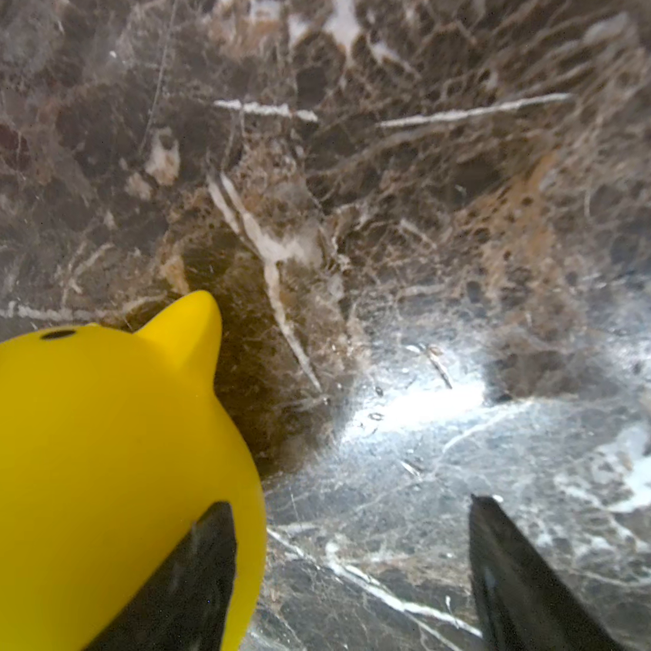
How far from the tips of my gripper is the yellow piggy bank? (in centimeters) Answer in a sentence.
The gap between the jaw tips and the yellow piggy bank is about 6.8 cm.
